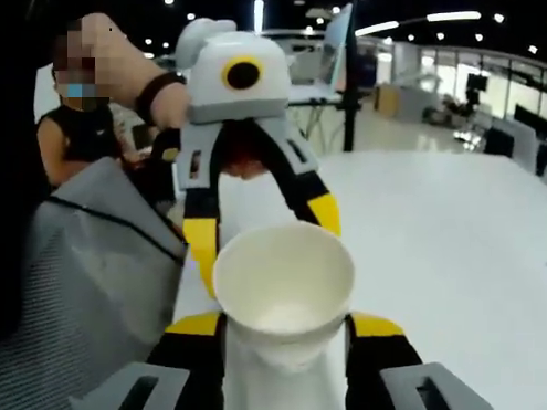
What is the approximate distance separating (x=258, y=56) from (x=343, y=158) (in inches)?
18.63

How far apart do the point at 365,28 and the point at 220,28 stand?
5.857 metres

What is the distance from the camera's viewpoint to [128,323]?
7.25 inches

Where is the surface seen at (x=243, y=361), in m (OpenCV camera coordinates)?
(-0.028, 0.139, 0.174)

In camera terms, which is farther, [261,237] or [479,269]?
[479,269]

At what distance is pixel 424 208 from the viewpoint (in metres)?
0.359

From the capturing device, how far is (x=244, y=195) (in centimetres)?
43.3

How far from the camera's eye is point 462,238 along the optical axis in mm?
281

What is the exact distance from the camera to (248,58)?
0.128 m

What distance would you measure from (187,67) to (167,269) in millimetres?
235

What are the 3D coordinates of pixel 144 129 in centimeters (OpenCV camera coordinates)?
(-109.5, -63.9, 169.8)

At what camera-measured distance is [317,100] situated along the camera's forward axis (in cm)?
50.0

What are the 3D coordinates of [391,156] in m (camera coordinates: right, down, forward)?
(0.323, -0.136, 0.578)

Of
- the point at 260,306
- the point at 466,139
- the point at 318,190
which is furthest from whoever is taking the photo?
the point at 466,139

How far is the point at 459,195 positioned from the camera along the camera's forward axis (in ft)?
1.284

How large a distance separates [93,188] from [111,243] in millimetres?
66

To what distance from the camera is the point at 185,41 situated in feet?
0.439

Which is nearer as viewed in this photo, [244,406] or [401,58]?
[244,406]

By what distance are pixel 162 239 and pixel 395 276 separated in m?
0.299

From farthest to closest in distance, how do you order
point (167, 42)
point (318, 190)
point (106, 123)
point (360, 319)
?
1. point (167, 42)
2. point (106, 123)
3. point (318, 190)
4. point (360, 319)

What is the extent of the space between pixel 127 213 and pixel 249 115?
0.628 ft

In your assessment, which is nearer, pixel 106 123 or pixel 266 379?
pixel 266 379

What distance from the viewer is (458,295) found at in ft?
0.654
